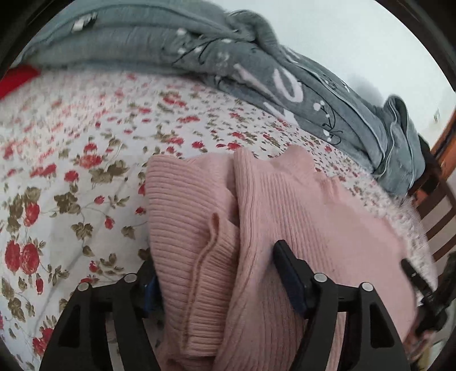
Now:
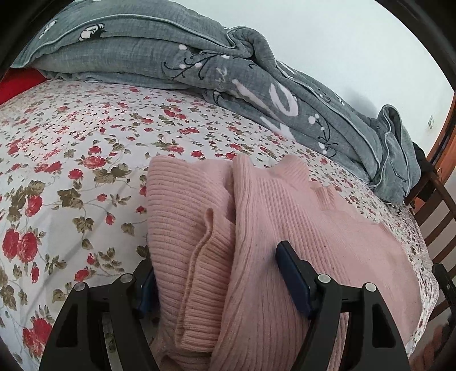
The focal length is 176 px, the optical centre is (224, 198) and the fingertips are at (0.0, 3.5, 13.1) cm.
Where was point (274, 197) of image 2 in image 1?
[277, 192]
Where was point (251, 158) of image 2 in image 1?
[254, 148]
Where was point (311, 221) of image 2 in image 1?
[314, 217]
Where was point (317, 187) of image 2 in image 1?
[321, 179]
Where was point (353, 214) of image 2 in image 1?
[356, 207]
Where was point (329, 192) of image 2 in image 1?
[333, 183]
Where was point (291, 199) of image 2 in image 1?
[294, 194]
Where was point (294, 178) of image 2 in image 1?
[299, 170]
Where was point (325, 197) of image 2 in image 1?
[329, 190]
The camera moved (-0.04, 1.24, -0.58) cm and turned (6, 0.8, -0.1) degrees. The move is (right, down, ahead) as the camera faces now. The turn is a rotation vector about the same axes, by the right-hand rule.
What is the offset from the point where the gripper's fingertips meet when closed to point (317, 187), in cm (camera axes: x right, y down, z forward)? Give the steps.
Same point in image 1: (321, 179)
Lens distortion: too large to triangulate
Depth by eye ≈ 23.4 cm
Right of the camera ≈ 13.7 cm
Down from the camera ≈ -1.6 cm
Offset = (right, down, depth) − fingertips = (13.7, -1.6, 23.4) − (0.0, 3.5, 13.1) = (13.7, -5.1, 10.3) cm
Would closing now pinch that exact spot? no
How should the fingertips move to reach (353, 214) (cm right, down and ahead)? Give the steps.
Same point in image 1: (356, 207)
Lens distortion: too large to triangulate
Depth by eye ≈ 23.0 cm
Right of the camera ≈ 21.1 cm
Down from the camera ≈ 2.6 cm
Offset = (right, down, depth) − fingertips = (21.1, 2.6, 23.0) − (0.0, 3.5, 13.1) = (21.1, -0.9, 9.9) cm
Would closing now pinch that exact spot? no
